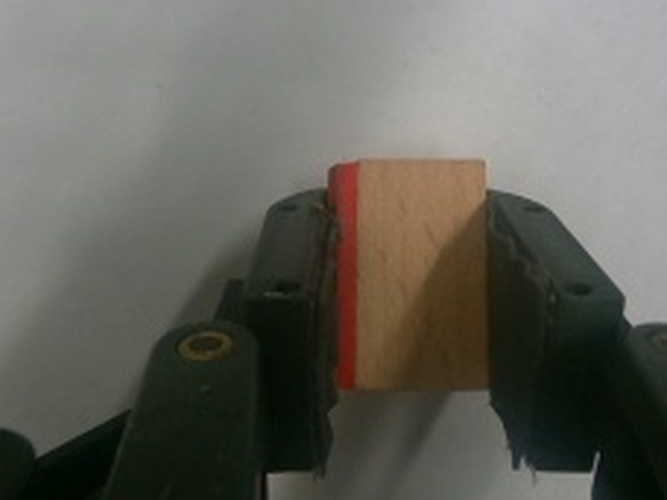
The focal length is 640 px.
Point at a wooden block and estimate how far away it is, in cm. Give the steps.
Pixel: (413, 276)
Endpoints: (405, 158), (413, 388)
Size in pixels = √((413 − 405)² + (388 − 158)²) = 230 px
Real size ≈ 3.2 cm
Depth = focal length × real size / size in pixels = 640 × 3.2 / 230 = 8.9 cm
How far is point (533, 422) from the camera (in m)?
0.07
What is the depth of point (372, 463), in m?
0.11
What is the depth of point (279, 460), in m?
0.07
